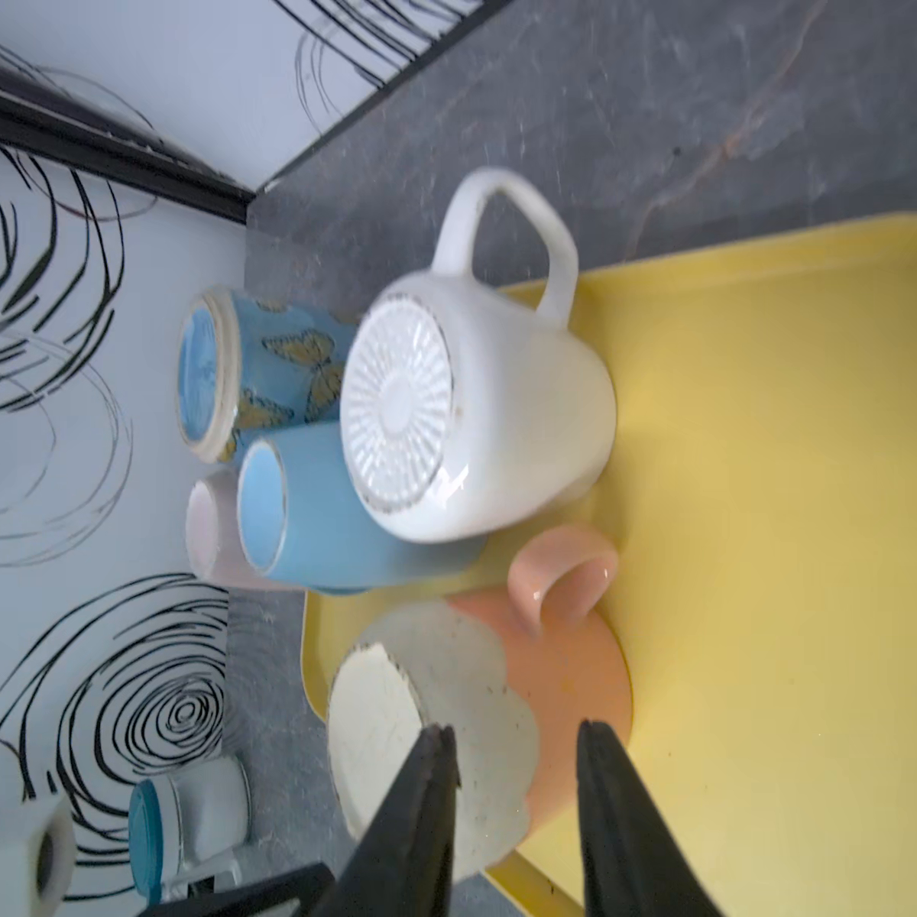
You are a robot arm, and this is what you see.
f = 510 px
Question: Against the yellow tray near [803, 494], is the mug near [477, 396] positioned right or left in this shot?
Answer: left

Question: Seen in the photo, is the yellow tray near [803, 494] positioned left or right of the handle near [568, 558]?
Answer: right

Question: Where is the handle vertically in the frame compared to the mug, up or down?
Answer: down

